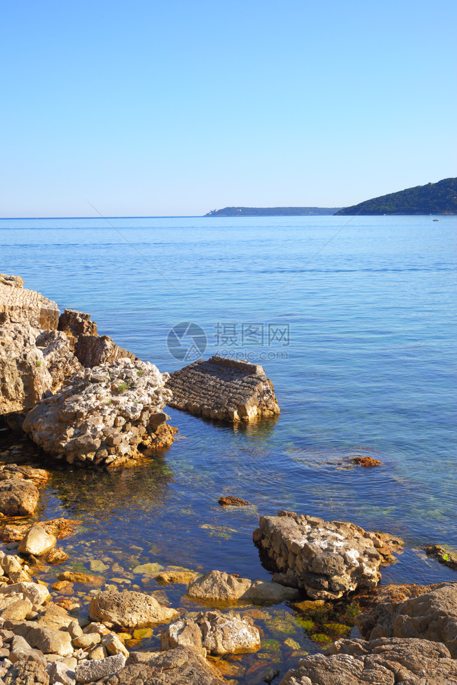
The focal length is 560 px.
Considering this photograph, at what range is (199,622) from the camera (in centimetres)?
749

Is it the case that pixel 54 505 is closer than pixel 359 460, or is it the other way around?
pixel 54 505

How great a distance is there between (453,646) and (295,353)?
22144 millimetres

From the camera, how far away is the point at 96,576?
8992 millimetres

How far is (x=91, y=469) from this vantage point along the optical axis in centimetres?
1353

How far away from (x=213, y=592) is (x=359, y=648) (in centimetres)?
314

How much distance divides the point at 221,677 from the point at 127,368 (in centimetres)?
971

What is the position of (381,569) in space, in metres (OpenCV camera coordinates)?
(2.67, 3.95, 9.66)

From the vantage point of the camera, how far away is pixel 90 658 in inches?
254

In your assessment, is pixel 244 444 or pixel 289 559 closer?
pixel 289 559

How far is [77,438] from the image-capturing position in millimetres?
13453

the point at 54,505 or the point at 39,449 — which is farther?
the point at 39,449

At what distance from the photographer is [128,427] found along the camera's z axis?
46.7 ft

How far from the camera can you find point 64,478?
42.4 ft

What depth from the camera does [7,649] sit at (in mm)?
6004

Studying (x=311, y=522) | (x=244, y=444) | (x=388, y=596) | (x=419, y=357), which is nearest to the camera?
(x=388, y=596)

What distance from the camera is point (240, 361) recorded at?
19.3m

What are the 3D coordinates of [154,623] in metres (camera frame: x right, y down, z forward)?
(-1.04, 3.94, 7.78)

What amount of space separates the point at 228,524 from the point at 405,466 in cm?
559

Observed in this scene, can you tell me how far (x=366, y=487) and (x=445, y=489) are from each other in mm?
1846

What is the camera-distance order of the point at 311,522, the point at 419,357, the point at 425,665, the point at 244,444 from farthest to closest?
1. the point at 419,357
2. the point at 244,444
3. the point at 311,522
4. the point at 425,665

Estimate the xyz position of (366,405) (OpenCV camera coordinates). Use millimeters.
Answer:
(4868, 2216, 19641)

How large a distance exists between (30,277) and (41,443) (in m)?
49.5
